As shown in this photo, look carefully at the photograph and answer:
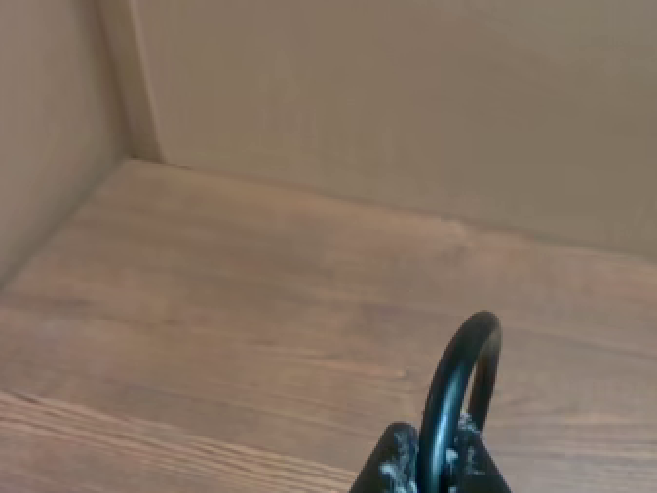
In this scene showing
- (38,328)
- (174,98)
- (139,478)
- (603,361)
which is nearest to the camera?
(139,478)

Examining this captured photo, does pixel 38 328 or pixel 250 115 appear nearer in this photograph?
pixel 38 328

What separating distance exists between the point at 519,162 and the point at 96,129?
22.00 inches

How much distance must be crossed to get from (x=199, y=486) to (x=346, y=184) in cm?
42.8

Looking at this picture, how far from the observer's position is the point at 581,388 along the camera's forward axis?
651 millimetres

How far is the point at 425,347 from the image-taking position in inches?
27.61

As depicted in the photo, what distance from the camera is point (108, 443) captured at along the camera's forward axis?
643 millimetres

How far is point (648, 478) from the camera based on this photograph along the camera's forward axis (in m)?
0.573

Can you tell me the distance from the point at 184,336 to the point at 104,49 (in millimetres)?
408

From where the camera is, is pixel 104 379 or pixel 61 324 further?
pixel 61 324

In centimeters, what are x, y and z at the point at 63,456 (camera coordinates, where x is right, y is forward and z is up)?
(-23.8, 63.4, -19.3)

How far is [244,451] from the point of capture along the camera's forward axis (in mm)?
627

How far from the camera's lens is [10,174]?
0.784 meters

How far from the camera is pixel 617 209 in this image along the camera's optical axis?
755mm

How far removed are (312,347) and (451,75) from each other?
0.346m

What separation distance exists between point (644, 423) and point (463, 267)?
0.921 ft

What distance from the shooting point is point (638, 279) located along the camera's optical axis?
0.758 meters

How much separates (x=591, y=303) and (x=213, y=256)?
1.537 ft

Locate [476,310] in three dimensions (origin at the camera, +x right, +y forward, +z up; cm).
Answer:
(17.6, 73.4, -7.6)

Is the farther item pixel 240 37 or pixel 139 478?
pixel 240 37

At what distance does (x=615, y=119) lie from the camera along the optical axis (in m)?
0.678

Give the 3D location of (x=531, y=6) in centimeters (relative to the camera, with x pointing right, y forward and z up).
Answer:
(21.1, 63.1, 25.1)

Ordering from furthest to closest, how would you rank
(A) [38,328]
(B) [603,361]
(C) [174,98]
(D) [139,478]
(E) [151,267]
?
(C) [174,98] → (E) [151,267] → (A) [38,328] → (B) [603,361] → (D) [139,478]
